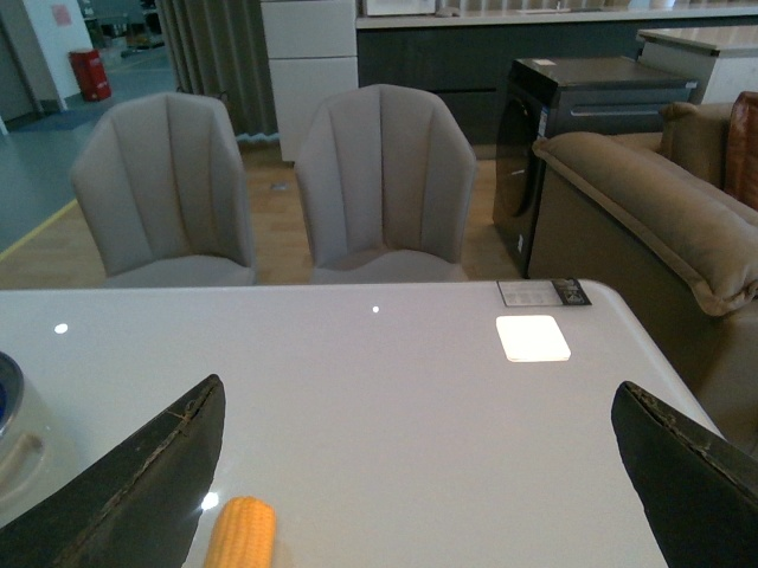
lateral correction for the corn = left
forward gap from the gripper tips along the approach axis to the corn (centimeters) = 16.0
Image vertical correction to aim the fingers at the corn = down
